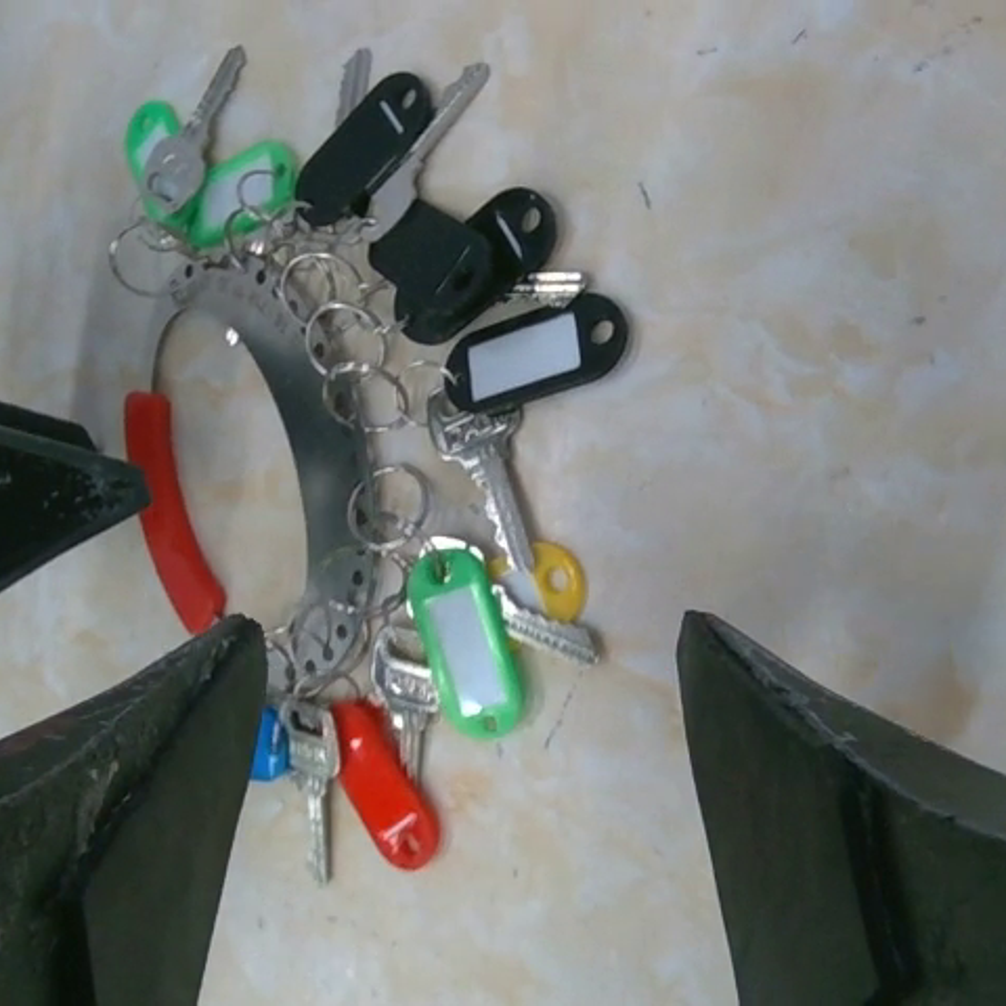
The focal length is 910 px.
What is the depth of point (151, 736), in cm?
9.8
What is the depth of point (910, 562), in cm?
17.9
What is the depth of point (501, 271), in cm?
21.9
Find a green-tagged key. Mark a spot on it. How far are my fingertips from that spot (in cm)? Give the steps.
Where the fingertips would meet: at (473, 634), depth ≈ 14.9 cm
Green-tagged key: at (449, 596), depth ≈ 22.5 cm
Ahead = object depth − fingertip depth = 22.5 − 14.9 = 7.6 cm
Right of the fingertips ≈ -0.8 cm
Down from the fingertips ≈ 0.1 cm
Total distance = √(ahead² + right² + down²) = √(7.6² + (-0.8)² + 0.1²) = 7.6 cm
